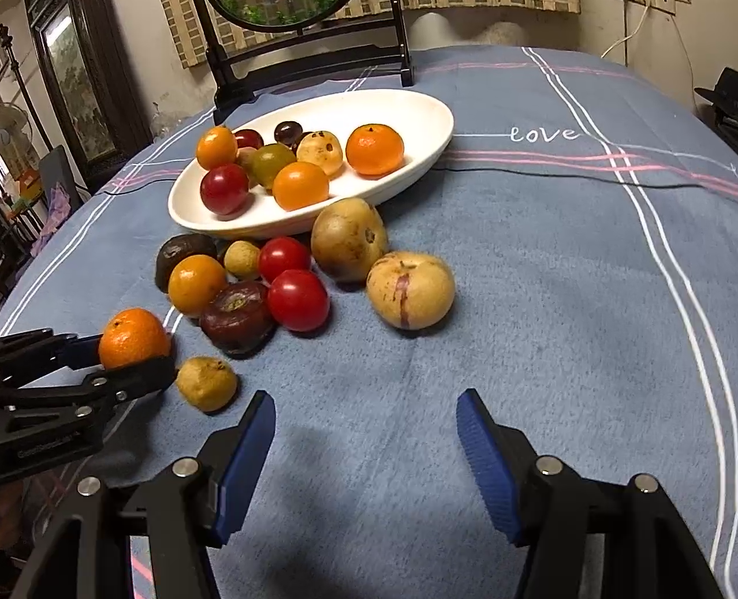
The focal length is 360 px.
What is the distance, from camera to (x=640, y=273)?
0.516ft

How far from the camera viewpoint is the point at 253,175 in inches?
11.15

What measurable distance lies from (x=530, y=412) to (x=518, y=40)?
1.217 meters

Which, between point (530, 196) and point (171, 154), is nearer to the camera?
point (530, 196)

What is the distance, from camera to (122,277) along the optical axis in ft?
0.849

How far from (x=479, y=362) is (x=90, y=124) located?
1963 millimetres

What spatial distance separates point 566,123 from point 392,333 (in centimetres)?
28.8

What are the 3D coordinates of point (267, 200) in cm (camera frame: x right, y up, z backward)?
(-8.2, 8.1, -27.3)

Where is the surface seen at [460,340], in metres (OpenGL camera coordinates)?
(0.041, -0.019, -0.156)

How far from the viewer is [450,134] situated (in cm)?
23.1

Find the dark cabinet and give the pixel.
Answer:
(79, 85)

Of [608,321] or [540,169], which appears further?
[540,169]

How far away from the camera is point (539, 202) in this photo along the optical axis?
21.1cm

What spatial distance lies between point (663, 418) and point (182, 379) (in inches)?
8.45

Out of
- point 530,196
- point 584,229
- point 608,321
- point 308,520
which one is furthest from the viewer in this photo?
point 530,196

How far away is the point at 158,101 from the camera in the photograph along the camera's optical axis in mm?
1281

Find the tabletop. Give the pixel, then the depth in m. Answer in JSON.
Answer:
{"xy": [574, 305], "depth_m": 0.154}

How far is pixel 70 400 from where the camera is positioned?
10.9 centimetres

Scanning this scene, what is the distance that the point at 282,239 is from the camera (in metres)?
0.194
